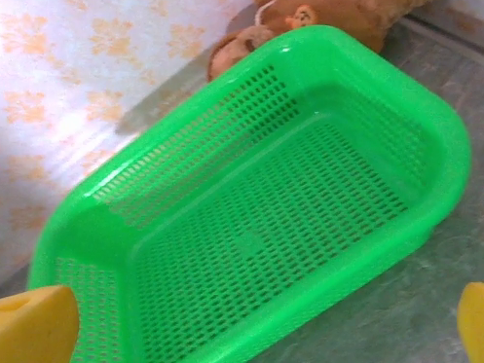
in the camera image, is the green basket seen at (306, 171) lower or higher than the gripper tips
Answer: higher
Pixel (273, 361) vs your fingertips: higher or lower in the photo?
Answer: lower
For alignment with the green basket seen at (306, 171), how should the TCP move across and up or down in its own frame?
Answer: 4.1cm to the right, 11.1cm down
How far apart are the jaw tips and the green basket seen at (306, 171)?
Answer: 30.3cm
